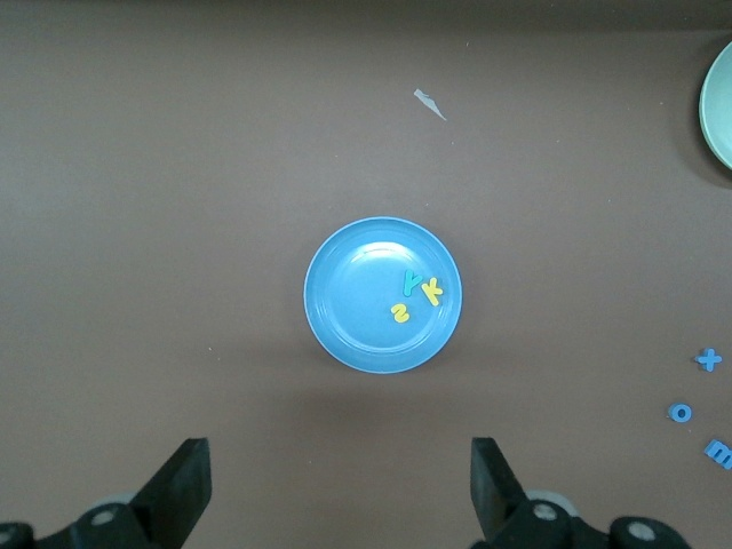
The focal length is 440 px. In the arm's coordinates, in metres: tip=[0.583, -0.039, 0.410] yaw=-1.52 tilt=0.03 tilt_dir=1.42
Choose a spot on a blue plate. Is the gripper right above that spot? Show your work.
Blue plate: at (355, 296)
Spot straight below the gripper: (372, 301)
Error right in the image ≈ -0.022 m
Error up in the image ≈ 0.006 m
Image right, in the arm's axes = (cos(yaw), sin(yaw)) = (cos(-1.52), sin(-1.52)) = (0.051, -0.999)
Image up, in the arm's axes = (-sin(yaw), cos(yaw)) = (0.999, 0.051)
Move = error right × image right + error up × image up = -0.022 × (0.051, -0.999) + 0.006 × (0.999, 0.051) = (0.005, 0.022) m
New position = tip + move = (0.583, -0.039) + (0.005, 0.022) = (0.588, -0.017) m
Length of the move = √(0.005² + 0.022²) = 0.023 m
Lined up (within 0.02 m)? 0.023 ≥ 0.02, so no
